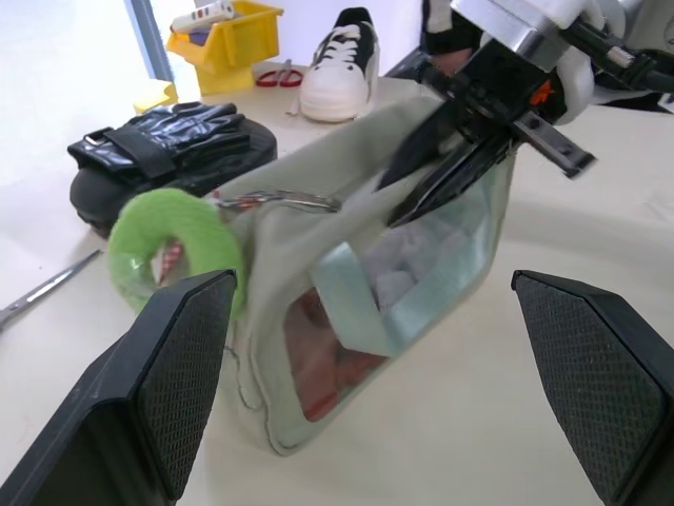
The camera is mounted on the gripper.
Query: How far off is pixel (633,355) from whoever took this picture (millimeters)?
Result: 63mm.
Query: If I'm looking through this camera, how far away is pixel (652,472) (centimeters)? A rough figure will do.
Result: 6cm.
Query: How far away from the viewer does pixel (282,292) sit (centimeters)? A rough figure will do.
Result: 18cm.
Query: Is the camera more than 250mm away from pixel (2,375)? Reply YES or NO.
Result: YES.
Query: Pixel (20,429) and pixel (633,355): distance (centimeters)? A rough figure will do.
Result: 35cm.
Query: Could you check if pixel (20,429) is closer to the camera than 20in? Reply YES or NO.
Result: YES.
